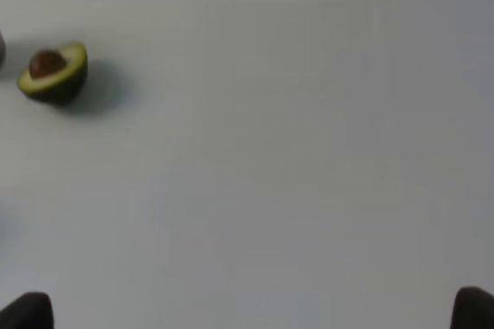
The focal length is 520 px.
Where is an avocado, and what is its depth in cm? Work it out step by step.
Location: (52, 71)
Edges: (38, 101), (77, 43)
Apparent size = sqrt((77 - 38)^2 + (101 - 43)^2) = 70 px
Actual size ≈ 6.5 cm
Depth = focal length * actual size / apparent size = 520 * 6.5 / 70 = 48.3 cm
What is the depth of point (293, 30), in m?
0.535
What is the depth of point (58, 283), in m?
0.382
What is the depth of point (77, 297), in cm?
37.5
